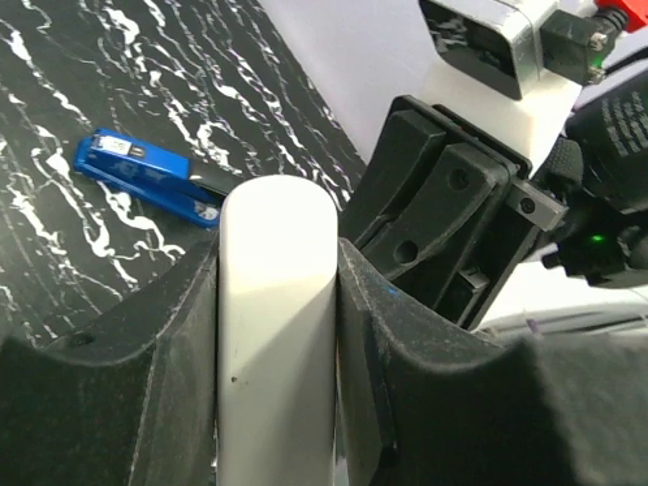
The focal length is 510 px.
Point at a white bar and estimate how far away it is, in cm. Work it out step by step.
Pixel: (277, 245)
Edge pixels: (219, 333), (334, 335)
Size in the image = sqrt((334 - 219)^2 + (335 - 333)^2) = 115 px
True size ≈ 2.6 cm
Depth = focal length * true size / size in the image = 510 * 2.6 / 115 = 11.5 cm
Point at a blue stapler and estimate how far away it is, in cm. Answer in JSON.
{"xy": [185, 186], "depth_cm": 45.7}
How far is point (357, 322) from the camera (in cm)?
9.6
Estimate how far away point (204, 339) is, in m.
0.108
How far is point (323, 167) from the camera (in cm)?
70.0
